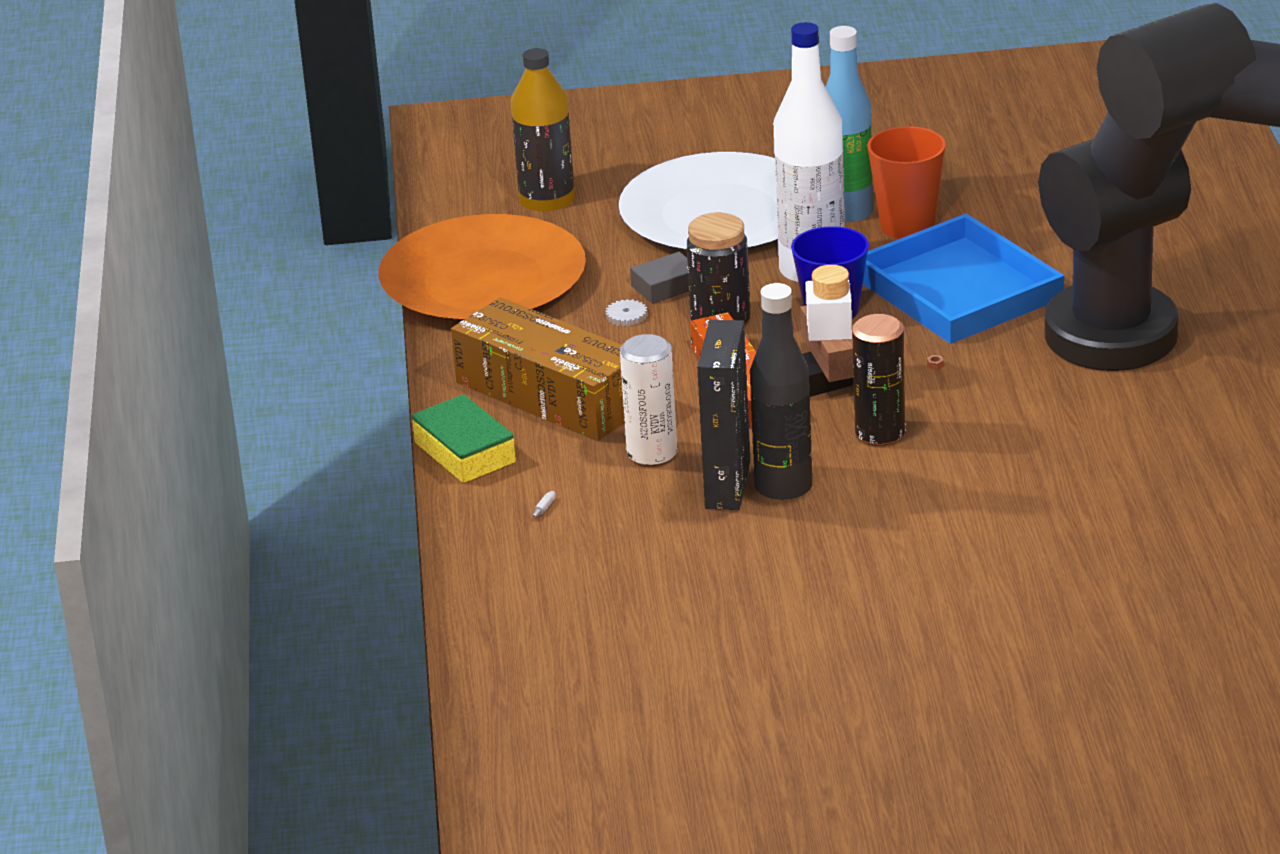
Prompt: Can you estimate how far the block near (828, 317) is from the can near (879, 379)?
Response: about 0.13 meters

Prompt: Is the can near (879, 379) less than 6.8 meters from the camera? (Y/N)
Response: Y

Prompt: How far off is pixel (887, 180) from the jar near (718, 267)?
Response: about 0.27 meters

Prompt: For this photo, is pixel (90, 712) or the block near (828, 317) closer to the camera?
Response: pixel (90, 712)

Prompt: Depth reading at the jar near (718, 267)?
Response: about 3.74 meters

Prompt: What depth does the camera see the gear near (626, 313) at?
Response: about 3.83 meters

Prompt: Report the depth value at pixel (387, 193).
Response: about 5.27 meters

